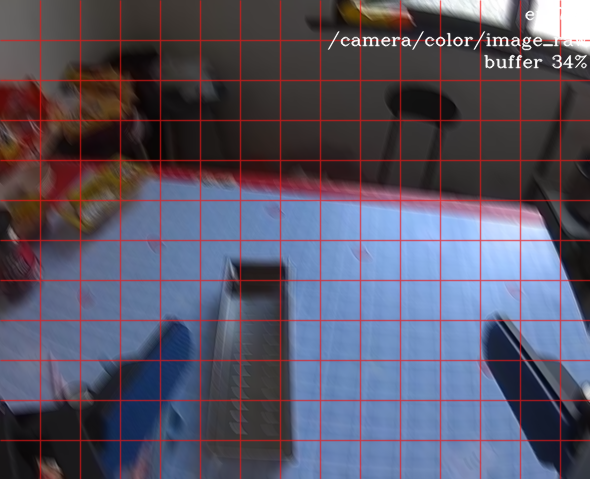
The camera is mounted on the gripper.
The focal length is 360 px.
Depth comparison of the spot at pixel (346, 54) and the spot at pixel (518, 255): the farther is the spot at pixel (346, 54).
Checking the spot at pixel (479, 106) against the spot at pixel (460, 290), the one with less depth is the spot at pixel (460, 290).
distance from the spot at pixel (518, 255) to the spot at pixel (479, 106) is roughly 0.884 m
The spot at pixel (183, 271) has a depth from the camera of 0.569 m.
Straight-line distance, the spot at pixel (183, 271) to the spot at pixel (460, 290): 0.446 m.
